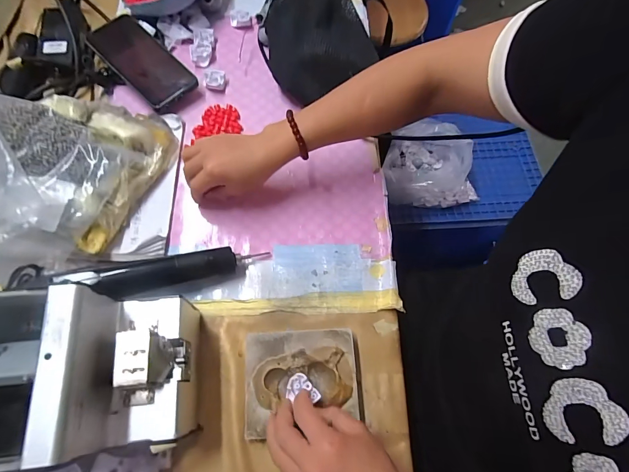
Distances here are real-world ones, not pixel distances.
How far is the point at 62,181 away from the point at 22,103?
105 mm

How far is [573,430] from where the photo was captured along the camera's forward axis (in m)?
0.180

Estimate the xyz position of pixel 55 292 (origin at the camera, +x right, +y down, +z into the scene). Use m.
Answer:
(-0.194, 0.043, 0.263)

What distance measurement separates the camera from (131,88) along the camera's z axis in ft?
1.747

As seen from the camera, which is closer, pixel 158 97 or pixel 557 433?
pixel 557 433

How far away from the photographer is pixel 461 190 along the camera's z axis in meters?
0.921

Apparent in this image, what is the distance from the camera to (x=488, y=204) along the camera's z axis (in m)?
0.947

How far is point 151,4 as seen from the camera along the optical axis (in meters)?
0.555

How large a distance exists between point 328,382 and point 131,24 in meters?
0.597

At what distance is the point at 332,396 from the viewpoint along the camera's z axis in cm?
34.9

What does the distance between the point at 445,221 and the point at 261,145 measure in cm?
64.9

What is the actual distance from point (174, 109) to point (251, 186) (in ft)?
0.658

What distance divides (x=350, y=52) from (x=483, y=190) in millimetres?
643

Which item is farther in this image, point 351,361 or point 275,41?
point 275,41

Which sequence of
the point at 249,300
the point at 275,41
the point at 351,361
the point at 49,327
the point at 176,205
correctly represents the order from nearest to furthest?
1. the point at 49,327
2. the point at 351,361
3. the point at 249,300
4. the point at 176,205
5. the point at 275,41

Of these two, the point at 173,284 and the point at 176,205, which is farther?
the point at 176,205

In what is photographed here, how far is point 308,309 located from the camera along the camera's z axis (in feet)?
1.330

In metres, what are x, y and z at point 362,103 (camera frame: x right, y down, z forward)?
(0.050, -0.135, 0.367)

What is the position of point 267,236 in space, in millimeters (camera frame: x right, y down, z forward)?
(-59, 2, 440)

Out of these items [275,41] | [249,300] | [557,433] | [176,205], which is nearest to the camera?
[557,433]

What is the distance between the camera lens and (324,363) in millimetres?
358

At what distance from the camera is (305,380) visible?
339mm

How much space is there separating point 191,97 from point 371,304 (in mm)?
393
